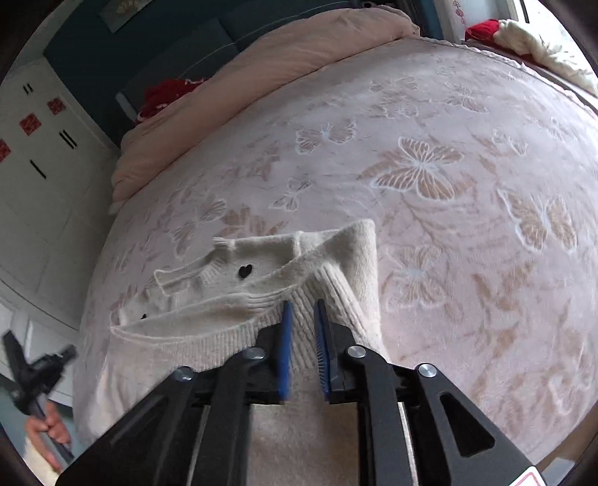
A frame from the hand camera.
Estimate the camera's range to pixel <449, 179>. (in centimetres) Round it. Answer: About 22 cm.
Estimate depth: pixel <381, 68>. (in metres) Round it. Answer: About 0.50 m.
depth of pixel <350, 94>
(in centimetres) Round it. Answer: About 45 cm.
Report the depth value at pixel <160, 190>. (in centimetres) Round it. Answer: About 63 cm.
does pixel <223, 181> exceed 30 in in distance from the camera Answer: No.
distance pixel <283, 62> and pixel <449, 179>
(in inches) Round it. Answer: About 32 in.
